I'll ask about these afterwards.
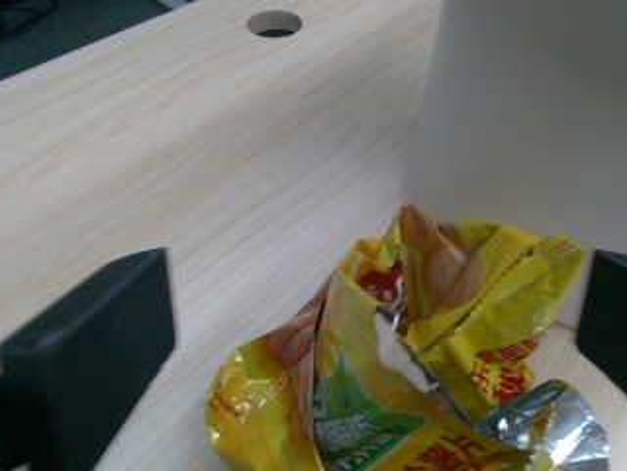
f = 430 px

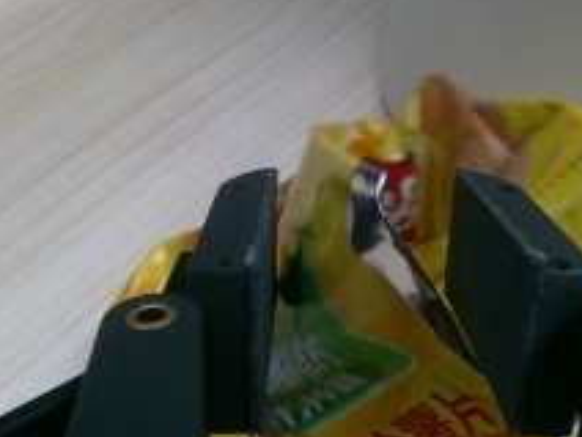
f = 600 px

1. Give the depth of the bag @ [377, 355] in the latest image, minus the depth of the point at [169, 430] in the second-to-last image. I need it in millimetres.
-91 mm
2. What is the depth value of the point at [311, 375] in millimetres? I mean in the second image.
about 94 mm
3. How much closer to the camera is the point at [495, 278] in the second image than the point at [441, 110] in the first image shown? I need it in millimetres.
95 mm
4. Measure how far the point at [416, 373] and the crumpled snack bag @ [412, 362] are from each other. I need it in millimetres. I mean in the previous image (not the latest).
about 3 mm
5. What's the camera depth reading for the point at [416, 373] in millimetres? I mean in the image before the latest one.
about 102 mm
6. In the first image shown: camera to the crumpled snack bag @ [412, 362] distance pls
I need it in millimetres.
about 102 mm
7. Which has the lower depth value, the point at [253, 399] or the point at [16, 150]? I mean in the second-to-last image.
the point at [253, 399]
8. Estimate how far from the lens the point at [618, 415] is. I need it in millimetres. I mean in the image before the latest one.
about 179 mm
